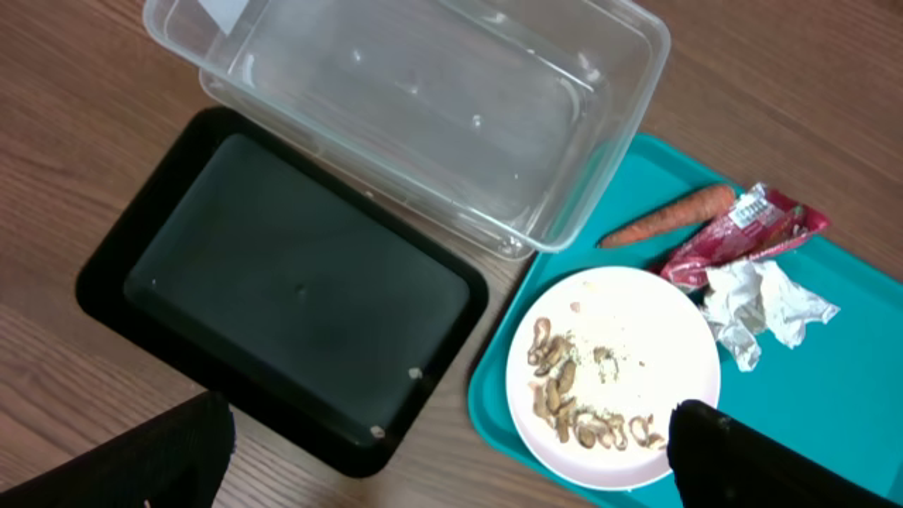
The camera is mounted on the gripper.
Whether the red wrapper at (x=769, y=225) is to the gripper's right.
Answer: yes
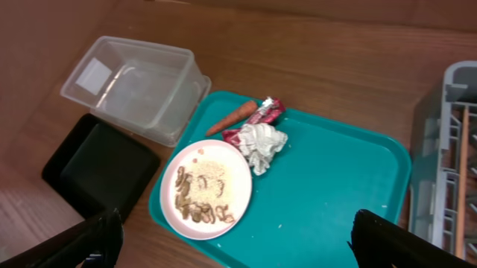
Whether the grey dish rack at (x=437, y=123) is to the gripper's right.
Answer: yes
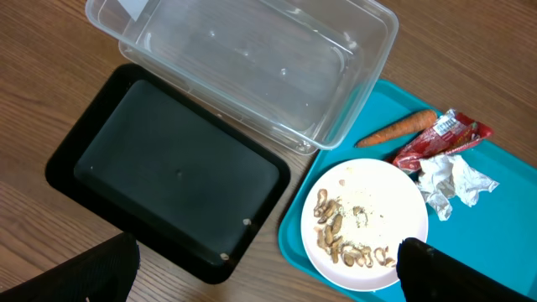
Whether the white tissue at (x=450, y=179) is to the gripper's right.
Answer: yes
